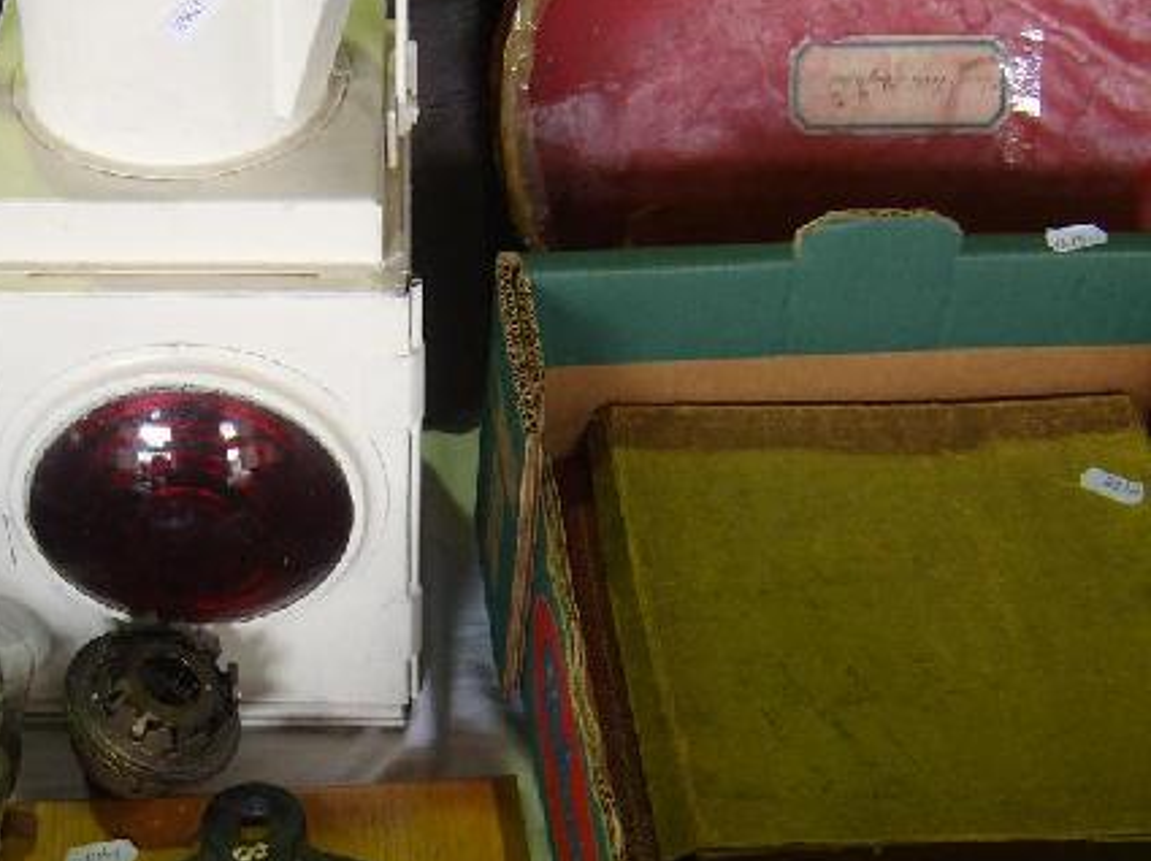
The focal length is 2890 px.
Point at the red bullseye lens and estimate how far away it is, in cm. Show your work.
Pixel: (190, 504)
Edge pixels: (31, 494), (353, 518)
Apparent size = √((353 − 31)² + (518 − 494)²) = 323 px
True size ≈ 12.7 cm
Distance from the camera = focal length × true size / apparent size = 2890 × 12.7 / 323 = 113.6 cm
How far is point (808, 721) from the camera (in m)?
1.134
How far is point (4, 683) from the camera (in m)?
1.190
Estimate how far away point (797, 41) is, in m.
1.277
